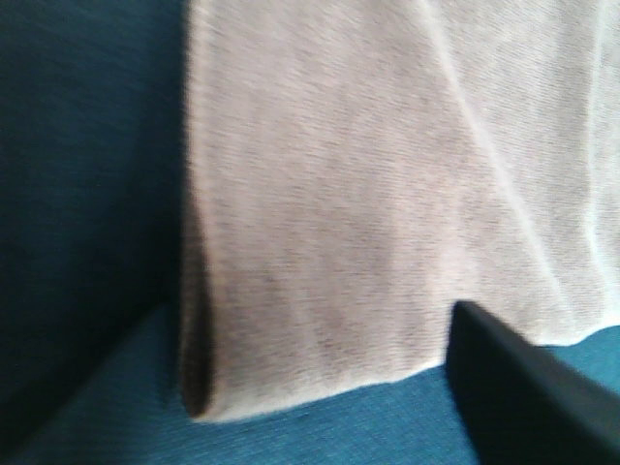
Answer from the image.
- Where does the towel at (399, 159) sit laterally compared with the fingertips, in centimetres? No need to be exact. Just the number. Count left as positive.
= -3
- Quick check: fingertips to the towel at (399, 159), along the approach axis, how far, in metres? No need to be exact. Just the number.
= 0.05
